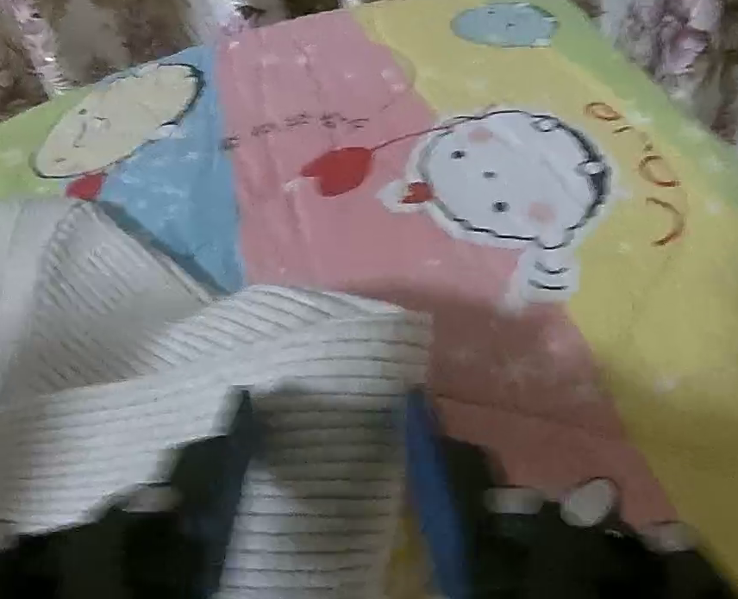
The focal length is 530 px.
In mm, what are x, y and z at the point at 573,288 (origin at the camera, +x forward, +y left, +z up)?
(203, -82, 4)

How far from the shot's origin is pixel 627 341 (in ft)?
0.60

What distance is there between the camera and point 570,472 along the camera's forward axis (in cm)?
15.9

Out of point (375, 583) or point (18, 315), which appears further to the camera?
point (18, 315)

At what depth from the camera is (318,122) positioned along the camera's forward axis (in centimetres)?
29.8

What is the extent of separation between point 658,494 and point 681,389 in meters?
0.04

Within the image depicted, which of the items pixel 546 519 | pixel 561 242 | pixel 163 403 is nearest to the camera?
pixel 546 519

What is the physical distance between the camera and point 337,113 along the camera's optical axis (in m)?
0.30

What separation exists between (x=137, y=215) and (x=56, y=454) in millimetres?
151

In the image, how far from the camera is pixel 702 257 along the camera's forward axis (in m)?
0.20

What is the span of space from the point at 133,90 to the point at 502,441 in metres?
0.37

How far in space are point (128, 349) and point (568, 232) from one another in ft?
0.63

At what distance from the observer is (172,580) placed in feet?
0.23

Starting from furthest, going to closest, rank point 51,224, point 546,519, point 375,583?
point 51,224 > point 375,583 > point 546,519

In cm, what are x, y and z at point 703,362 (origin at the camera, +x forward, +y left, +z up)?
(17.3, -12.7, -2.5)

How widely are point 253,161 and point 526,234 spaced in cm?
15.2

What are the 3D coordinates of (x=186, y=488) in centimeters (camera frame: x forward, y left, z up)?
(8.3, 3.0, -3.2)

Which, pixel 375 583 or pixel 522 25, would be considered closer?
pixel 375 583

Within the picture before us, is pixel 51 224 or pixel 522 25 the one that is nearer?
pixel 51 224

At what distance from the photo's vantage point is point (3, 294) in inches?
9.18

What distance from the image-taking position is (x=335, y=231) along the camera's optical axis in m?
0.24

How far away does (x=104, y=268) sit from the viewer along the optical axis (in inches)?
9.20

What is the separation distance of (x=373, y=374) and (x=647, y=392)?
105 millimetres
